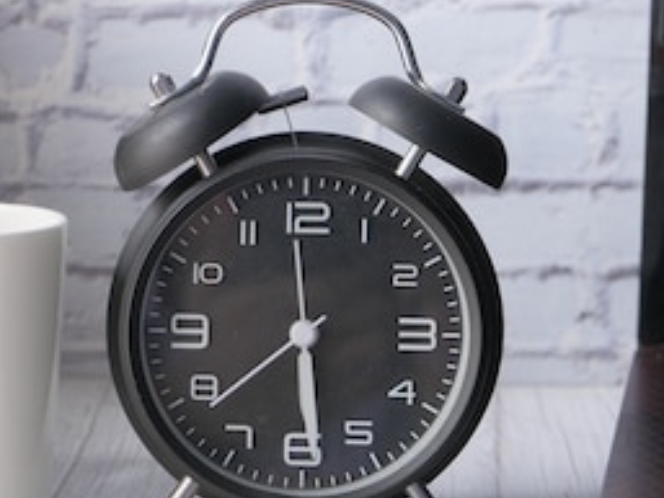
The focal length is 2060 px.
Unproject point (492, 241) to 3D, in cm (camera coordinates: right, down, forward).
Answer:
(9, 0, 117)

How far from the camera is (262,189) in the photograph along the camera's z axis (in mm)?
852

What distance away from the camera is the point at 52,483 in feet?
3.08

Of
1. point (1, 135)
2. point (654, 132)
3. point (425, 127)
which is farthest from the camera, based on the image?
point (1, 135)

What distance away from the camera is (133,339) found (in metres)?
0.85

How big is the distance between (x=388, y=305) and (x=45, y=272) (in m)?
0.14

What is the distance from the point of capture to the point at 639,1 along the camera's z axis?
3.73ft

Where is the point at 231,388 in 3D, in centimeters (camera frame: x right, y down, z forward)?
(-4, 6, 85)

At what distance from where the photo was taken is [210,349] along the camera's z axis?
85 centimetres

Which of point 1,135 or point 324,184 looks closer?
point 324,184

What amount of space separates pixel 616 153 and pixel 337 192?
0.34m

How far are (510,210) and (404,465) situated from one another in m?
0.34

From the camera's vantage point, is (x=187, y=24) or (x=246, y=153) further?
(x=187, y=24)

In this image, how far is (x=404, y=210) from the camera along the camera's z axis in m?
0.85

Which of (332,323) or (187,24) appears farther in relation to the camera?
(187,24)

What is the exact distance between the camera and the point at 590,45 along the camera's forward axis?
1144 mm

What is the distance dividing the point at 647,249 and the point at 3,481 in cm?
33

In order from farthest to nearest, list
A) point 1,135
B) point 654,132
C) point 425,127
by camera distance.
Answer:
point 1,135, point 654,132, point 425,127

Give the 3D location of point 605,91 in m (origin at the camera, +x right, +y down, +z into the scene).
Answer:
(0.15, -0.09, 1.15)

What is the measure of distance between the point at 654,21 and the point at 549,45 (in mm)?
171

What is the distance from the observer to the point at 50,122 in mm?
1164

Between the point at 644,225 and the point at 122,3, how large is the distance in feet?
1.10

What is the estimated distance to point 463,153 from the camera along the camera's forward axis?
2.73 ft
